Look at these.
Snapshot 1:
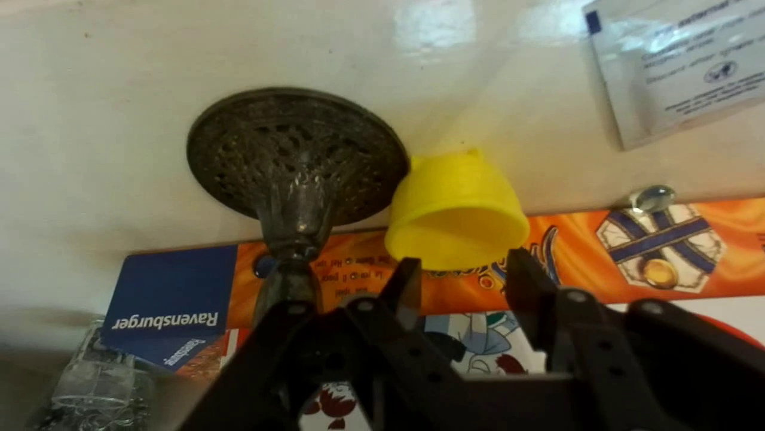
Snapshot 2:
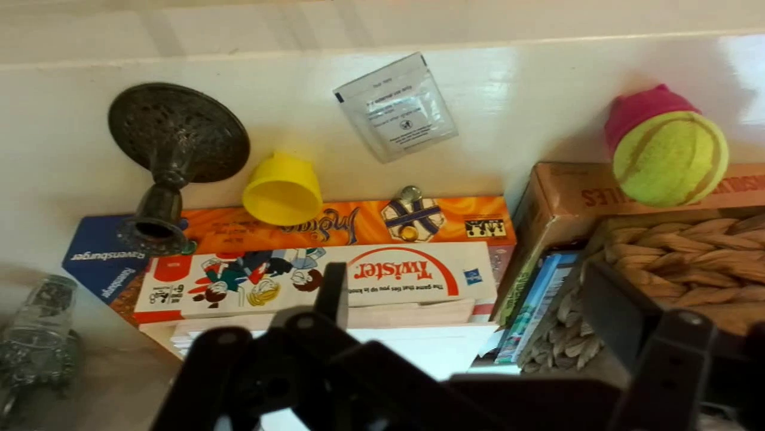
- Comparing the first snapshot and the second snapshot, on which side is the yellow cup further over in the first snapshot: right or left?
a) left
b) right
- b
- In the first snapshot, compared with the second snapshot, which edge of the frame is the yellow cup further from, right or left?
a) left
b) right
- a
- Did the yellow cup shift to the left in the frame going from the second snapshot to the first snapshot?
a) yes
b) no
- b
